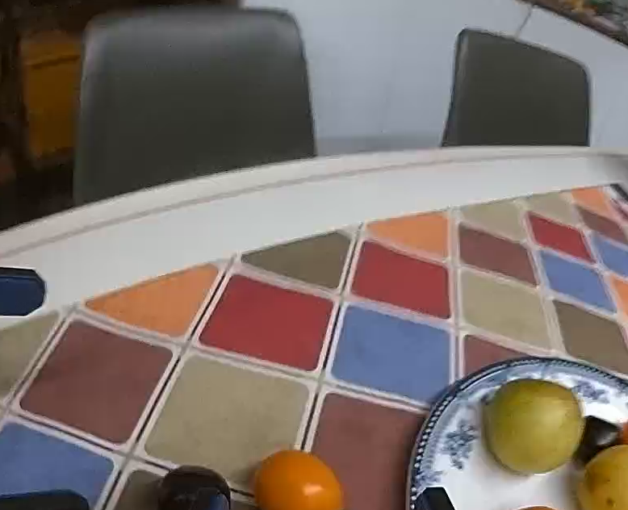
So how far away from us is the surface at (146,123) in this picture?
Approximately 72.4 centimeters.
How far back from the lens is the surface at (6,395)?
Approximately 21.7 centimeters.
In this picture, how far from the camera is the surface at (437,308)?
Approximately 32.1 centimeters.
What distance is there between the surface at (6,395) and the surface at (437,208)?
Approximately 36.8 centimeters.
